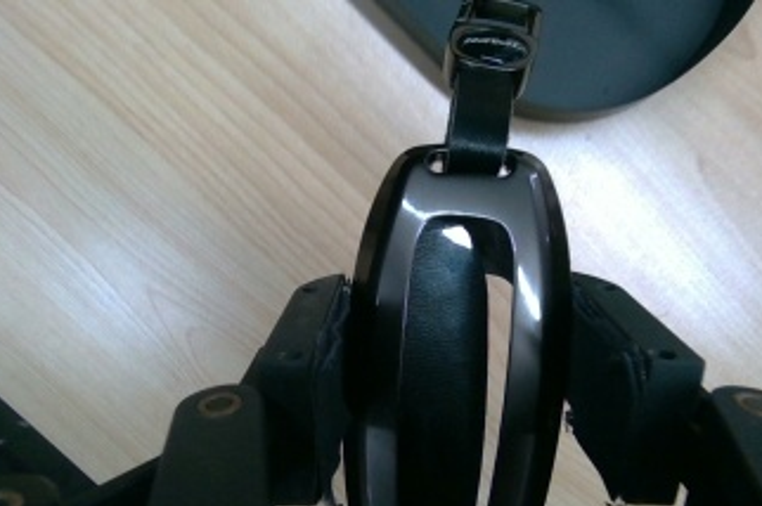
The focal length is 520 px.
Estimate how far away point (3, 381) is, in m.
0.272
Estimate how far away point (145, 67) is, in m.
0.251
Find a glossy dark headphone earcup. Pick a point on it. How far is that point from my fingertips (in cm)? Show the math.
Where the fingertips would meet: pixel (449, 313), depth ~ 11.2 cm
Glossy dark headphone earcup: pixel (441, 384), depth ~ 9.2 cm
Forward = object depth - fingertip depth = 9.2 - 11.2 = -2.0 cm
Right of the fingertips ~ -0.3 cm
Down from the fingertips ~ 1.1 cm
Total distance = sqrt(forward**2 + right**2 + down**2) = sqrt((-2.0)**2 + (-0.3)**2 + 1.1**2) = 2.3 cm
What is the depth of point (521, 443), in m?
0.091
